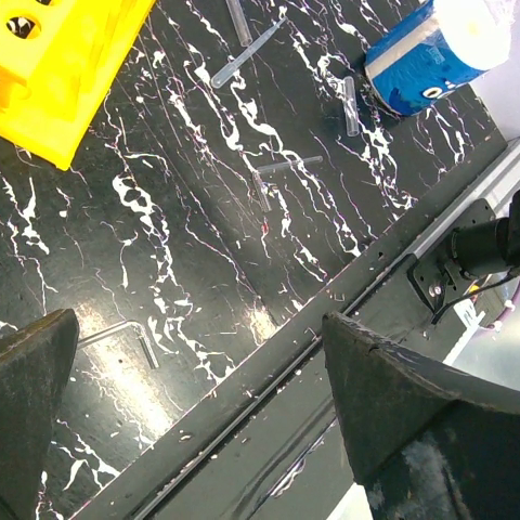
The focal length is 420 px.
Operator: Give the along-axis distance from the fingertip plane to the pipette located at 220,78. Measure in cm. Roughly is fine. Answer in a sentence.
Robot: Along the gripper's pointing direction, the pipette located at 220,78 lies ahead of the fingertips by 34 centimetres.
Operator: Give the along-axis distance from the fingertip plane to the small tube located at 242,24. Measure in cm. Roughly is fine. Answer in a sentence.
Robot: Along the gripper's pointing direction, the small tube located at 242,24 lies ahead of the fingertips by 42 centimetres.
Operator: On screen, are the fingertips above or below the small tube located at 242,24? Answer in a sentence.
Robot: The fingertips appear below the small tube located at 242,24 in the camera image.
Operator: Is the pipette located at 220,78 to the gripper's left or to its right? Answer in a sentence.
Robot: The pipette located at 220,78 lies to the gripper's right.
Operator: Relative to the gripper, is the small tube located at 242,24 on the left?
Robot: No.
